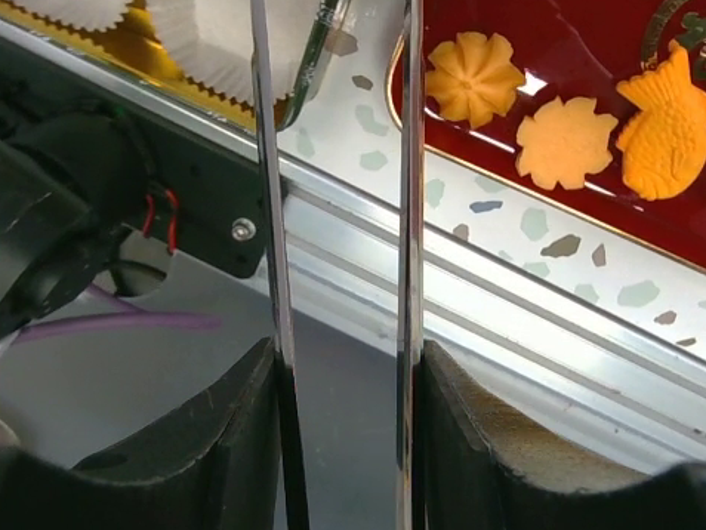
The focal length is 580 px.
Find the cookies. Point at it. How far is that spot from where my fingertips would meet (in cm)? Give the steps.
Where the fingertips would meet: pixel (351, 353), depth ≈ 14.9 cm
Cookies: pixel (566, 141), depth ≈ 25.8 cm
Ahead = object depth - fingertip depth = 25.8 - 14.9 = 10.9 cm
Right of the fingertips ≈ 9.5 cm
Down from the fingertips ≈ -8.1 cm
Distance = √(ahead² + right² + down²) = √(10.9² + 9.5² + (-8.1)²) = 16.6 cm
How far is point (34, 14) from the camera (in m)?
0.263
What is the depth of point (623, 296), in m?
0.312
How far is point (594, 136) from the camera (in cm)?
25.5
